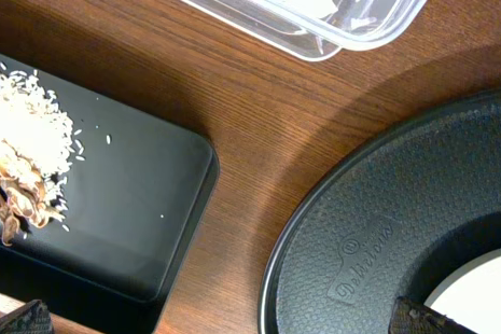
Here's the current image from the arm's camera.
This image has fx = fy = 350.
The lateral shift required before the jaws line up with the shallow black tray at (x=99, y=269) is 0.112 metres to the left.
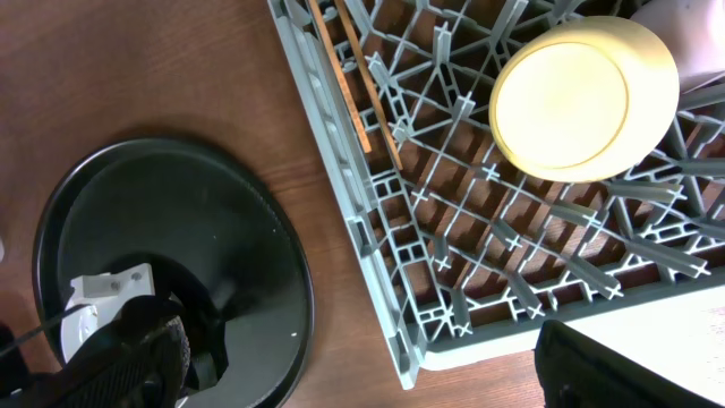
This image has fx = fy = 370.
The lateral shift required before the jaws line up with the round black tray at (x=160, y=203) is 0.232 metres to the left.
